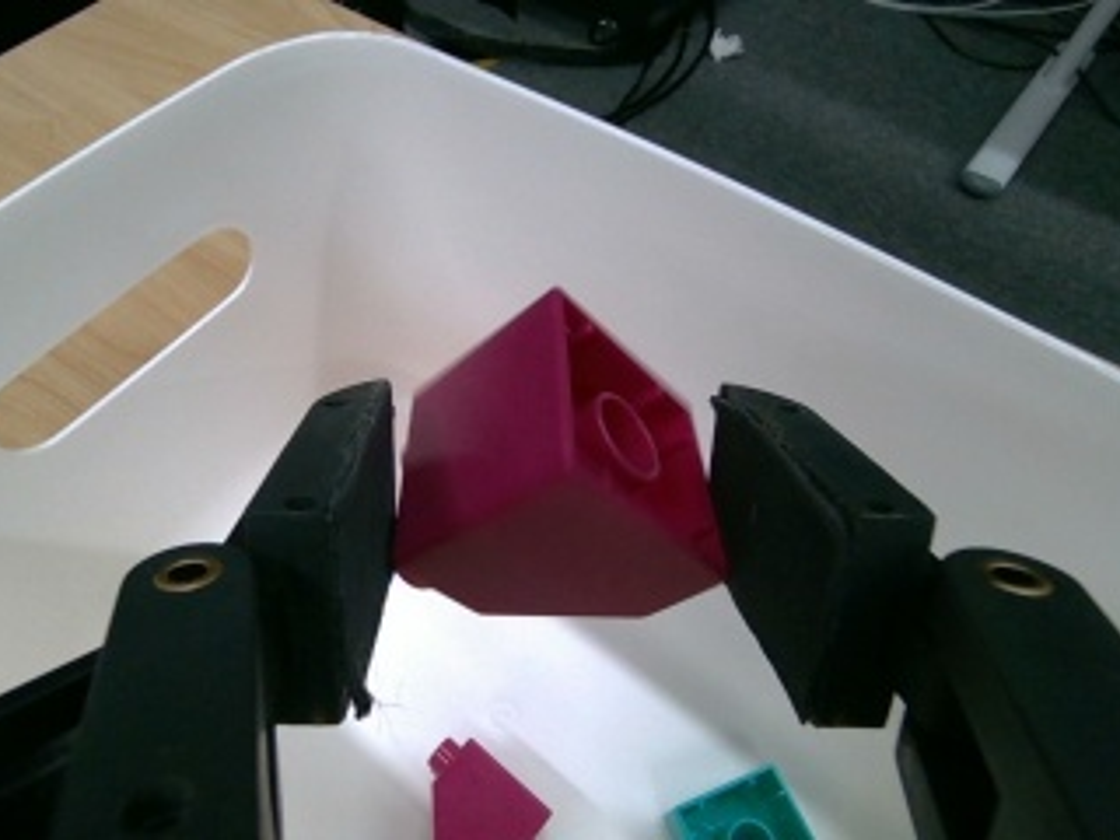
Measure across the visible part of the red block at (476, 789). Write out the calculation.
Actual size ≈ 2.7 cm
Edge pixels: (435, 789), (526, 789)
Size in the image = 526 - 435 = 91 px
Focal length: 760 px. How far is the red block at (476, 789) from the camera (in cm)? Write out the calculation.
Distance = focal length · actual size / size in the image = 760 · 2.7 / 91 = 22.5 cm
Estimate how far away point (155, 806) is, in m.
0.05
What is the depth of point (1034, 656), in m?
0.06
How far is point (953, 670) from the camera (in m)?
0.07
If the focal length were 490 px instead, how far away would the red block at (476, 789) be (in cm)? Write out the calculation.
Distance = focal length · actual size / size in the image = 490 · 2.7 / 91 = 14.5 cm
